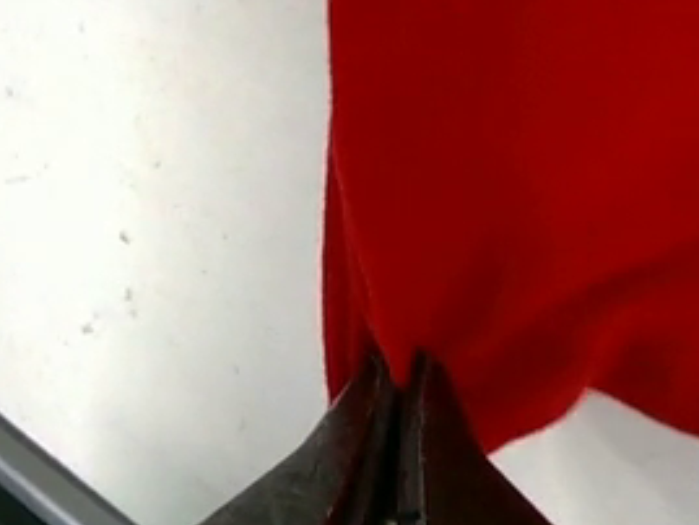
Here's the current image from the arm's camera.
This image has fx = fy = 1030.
depth reading for pixel [123, 284]	247 millimeters
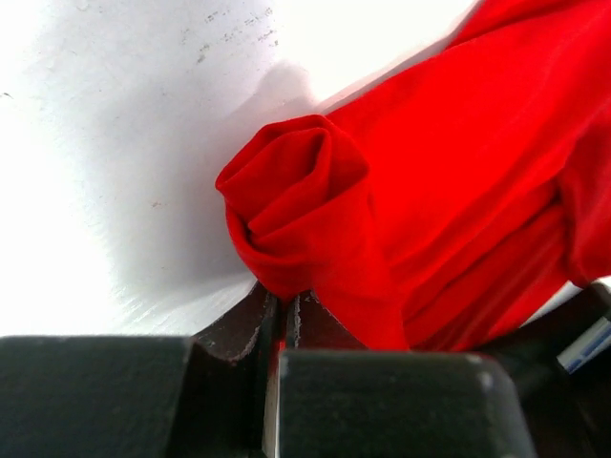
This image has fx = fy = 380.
depth reading for pixel [599, 327]	186 millimeters
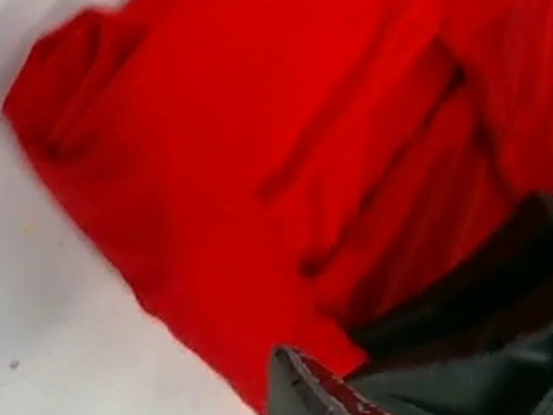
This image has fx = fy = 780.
depth reading for pixel [502, 228]	310 millimeters
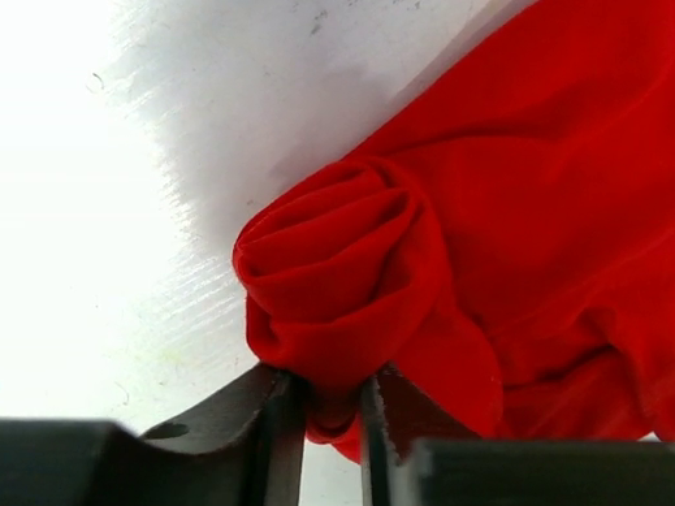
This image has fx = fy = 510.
depth reading for pixel [228, 159]	131 millimeters
